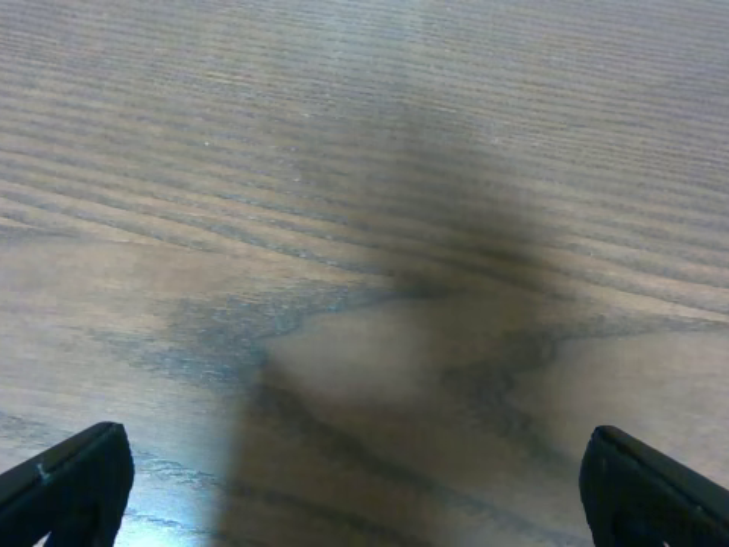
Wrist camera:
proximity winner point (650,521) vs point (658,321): Point (650,521).
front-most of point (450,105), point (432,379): Point (432,379).
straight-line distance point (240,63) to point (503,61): 11.5 centimetres.
